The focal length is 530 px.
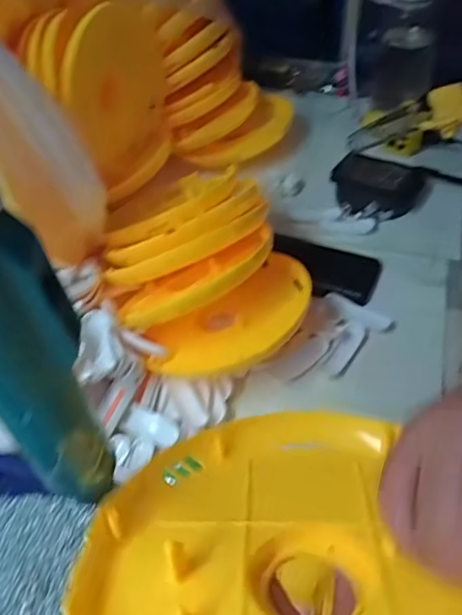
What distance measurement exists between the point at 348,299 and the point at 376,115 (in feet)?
1.124

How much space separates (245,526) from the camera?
23.7 cm

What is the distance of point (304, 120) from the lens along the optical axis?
84.9 centimetres

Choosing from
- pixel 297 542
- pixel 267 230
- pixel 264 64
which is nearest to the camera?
pixel 297 542

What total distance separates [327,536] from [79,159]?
363mm

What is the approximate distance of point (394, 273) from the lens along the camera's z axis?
23.69 inches

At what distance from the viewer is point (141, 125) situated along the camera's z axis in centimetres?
69.3

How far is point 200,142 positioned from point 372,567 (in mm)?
626

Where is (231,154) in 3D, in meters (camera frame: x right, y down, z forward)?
(0.000, -0.207, 0.734)

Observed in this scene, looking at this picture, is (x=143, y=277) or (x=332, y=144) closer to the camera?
(x=143, y=277)

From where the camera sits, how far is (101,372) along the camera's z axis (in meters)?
0.451

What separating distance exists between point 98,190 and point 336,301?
26.5cm

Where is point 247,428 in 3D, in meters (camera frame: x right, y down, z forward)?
(0.009, 0.067, 0.293)

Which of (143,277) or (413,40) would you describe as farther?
(413,40)

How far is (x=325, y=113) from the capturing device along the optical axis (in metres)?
0.848

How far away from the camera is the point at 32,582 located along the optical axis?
0.366 metres

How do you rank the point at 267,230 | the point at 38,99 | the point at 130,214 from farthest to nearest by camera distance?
1. the point at 130,214
2. the point at 267,230
3. the point at 38,99

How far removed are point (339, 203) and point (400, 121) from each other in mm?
116

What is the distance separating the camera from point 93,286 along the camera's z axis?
54.1cm

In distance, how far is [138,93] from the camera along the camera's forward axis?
2.240ft

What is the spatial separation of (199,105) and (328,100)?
23.8 cm

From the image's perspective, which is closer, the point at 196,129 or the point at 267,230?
the point at 267,230

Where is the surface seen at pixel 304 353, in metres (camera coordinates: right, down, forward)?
(0.072, 0.045, 0.526)
